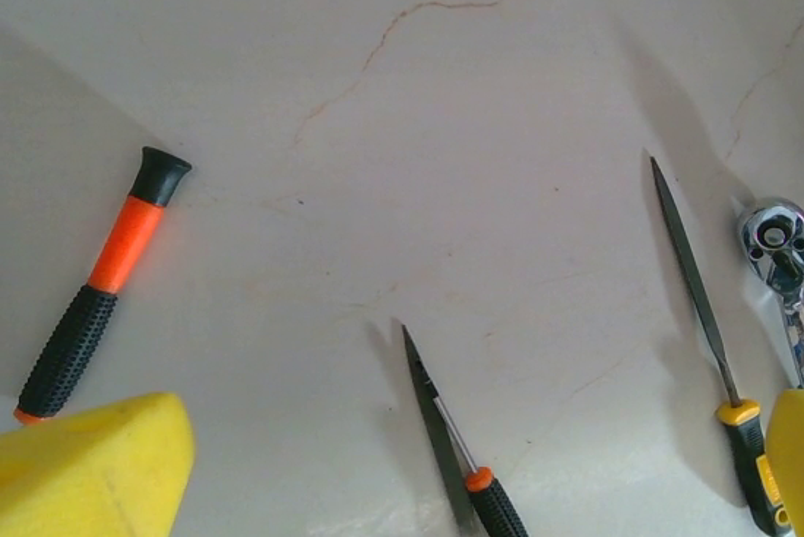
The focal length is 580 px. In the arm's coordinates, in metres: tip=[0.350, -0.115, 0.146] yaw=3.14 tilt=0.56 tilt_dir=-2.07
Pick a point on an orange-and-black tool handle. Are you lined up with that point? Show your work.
Orange-and-black tool handle: at (60, 366)
Spot straight below the gripper: (381, 317)
Error right in the image ~ -0.102 m
Error up in the image ~ -0.008 m
Image right, in the arm's axes = (cos(yaw), sin(yaw)) = (cos(3.14), sin(3.14)) = (-1.000, 0.002)
Image up, in the arm's axes = (-sin(yaw), cos(yaw)) = (-0.002, -1.000)
Move = error right * image right + error up * image up = -0.102 * (-1.000, 0.002) + (-0.008) * (-0.002, -1.000) = (0.102, 0.008) m
New position = tip + move = (0.350, -0.115) + (0.102, 0.008) = (0.452, -0.107) m
Distance to move = sqrt(0.102**2 + 0.008**2) = 0.102 m
Lined up (within 0.02 m)? 0.102 >= 0.02, so no
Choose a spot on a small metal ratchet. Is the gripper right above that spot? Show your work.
Small metal ratchet: at (775, 231)
Spot straight below the gripper: (381, 317)
Error right in the image ~ 0.162 m
Error up in the image ~ 0.029 m
Image right, in the arm's axes = (cos(yaw), sin(yaw)) = (cos(3.14), sin(3.14)) = (-1.000, 0.002)
Image up, in the arm's axes = (-sin(yaw), cos(yaw)) = (-0.002, -1.000)
Move = error right * image right + error up * image up = 0.162 * (-1.000, 0.002) + 0.029 * (-0.002, -1.000) = (-0.162, -0.029) m
New position = tip + move = (0.350, -0.115) + (-0.162, -0.029) = (0.188, -0.144) m
Distance to move = sqrt((-0.162)**2 + (-0.029)**2) = 0.165 m
Lined up (within 0.02 m)? 0.165 >= 0.02, so no
